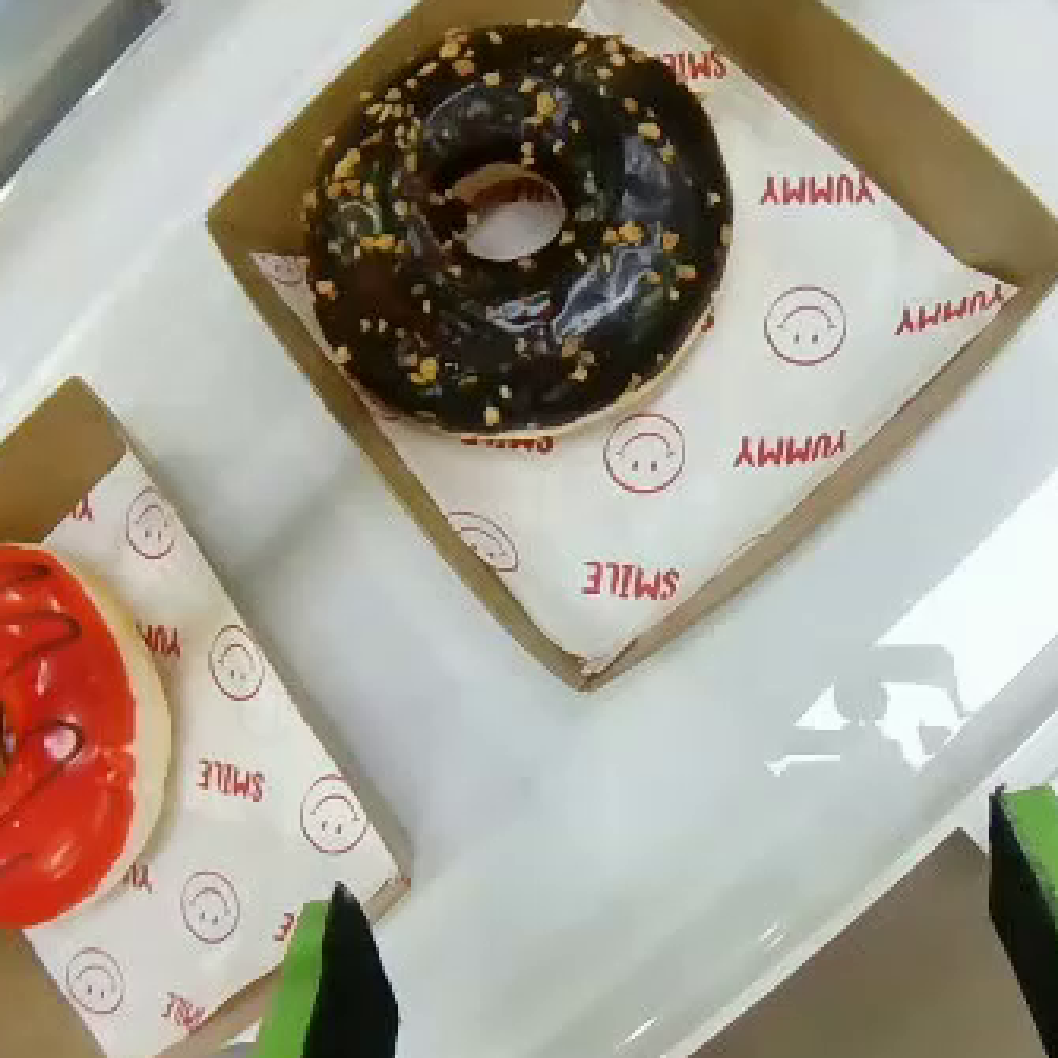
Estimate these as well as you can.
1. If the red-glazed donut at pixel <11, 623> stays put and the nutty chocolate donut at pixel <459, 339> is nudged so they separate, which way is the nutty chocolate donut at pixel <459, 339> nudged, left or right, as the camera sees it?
right
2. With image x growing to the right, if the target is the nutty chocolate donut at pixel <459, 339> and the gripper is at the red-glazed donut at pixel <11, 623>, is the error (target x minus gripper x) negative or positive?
positive
